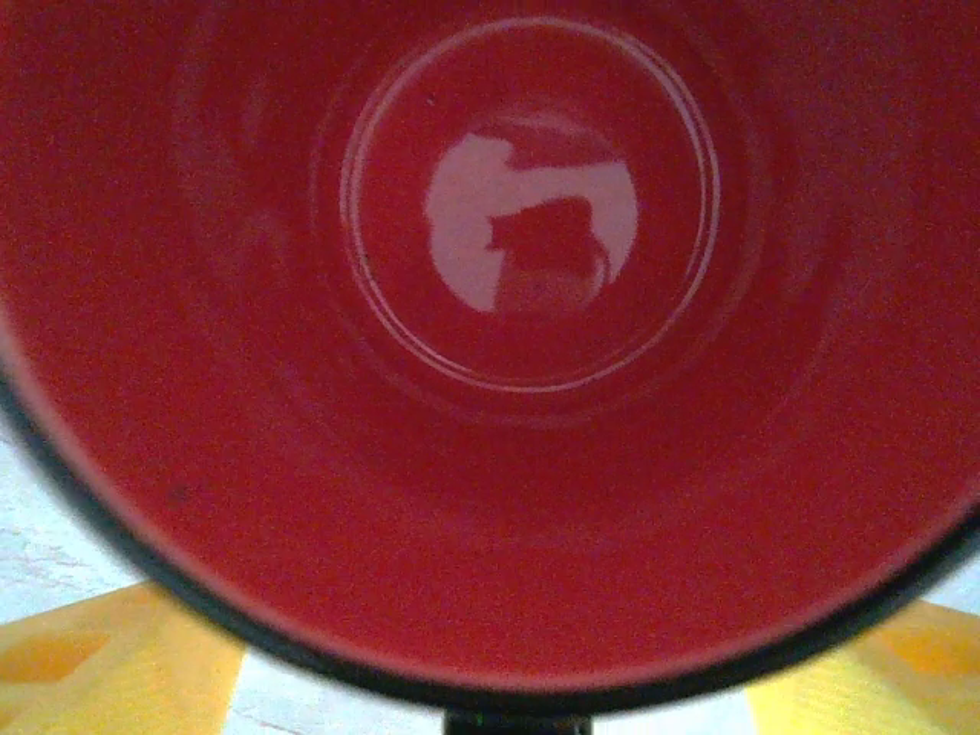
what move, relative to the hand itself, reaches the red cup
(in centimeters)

Right by 0.6 cm, up by 1.8 cm, forward by 5.2 cm

